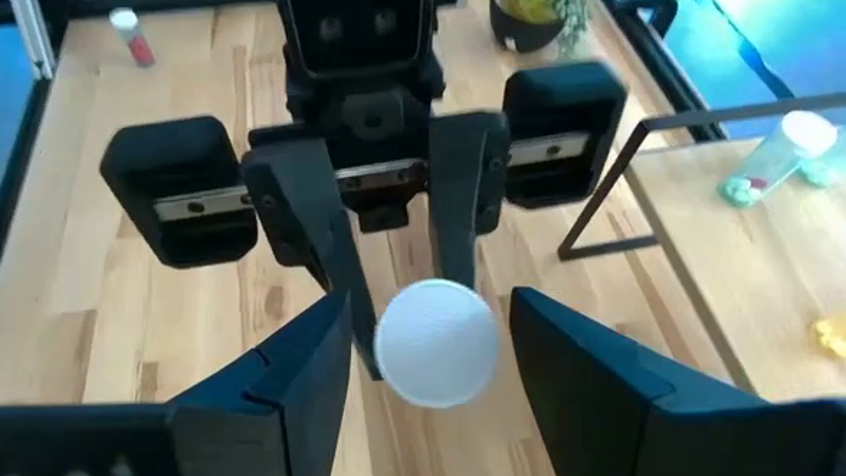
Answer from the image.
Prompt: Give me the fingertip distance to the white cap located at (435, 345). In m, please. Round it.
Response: 0.01

